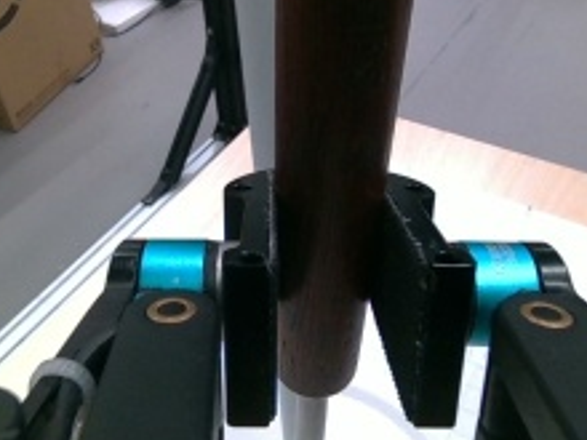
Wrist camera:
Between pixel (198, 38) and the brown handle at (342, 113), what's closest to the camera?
The brown handle at (342, 113).
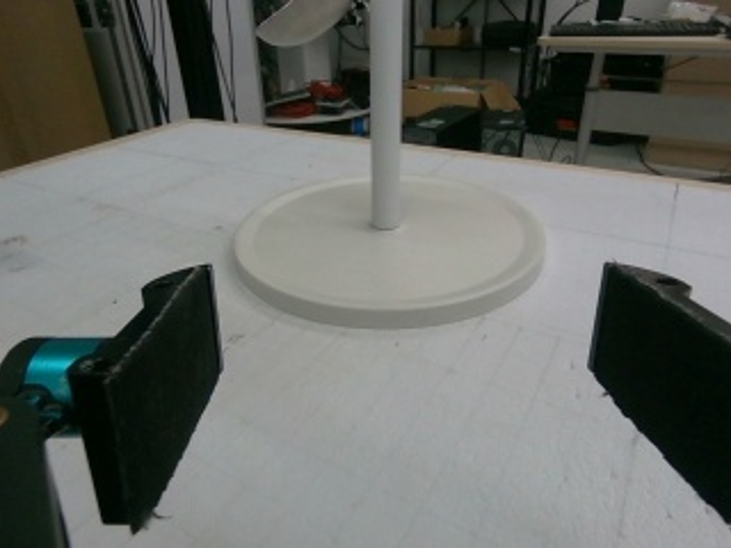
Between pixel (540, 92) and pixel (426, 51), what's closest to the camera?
Pixel (540, 92).
